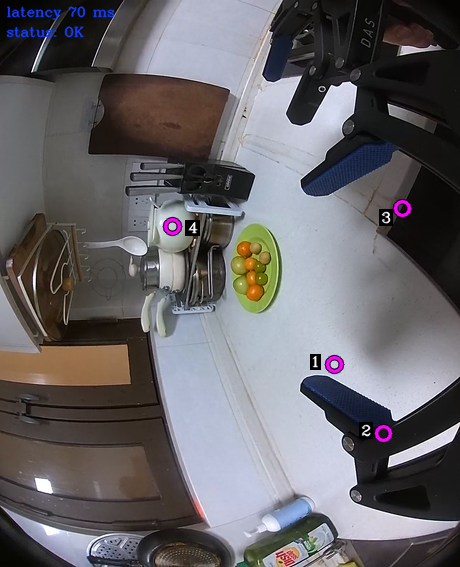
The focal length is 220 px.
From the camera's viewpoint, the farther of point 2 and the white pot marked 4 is the white pot marked 4.
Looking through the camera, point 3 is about 23.8 cm away.
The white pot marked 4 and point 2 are 58.7 cm apart.
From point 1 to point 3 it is 27.5 cm.
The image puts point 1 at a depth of 33.2 cm.
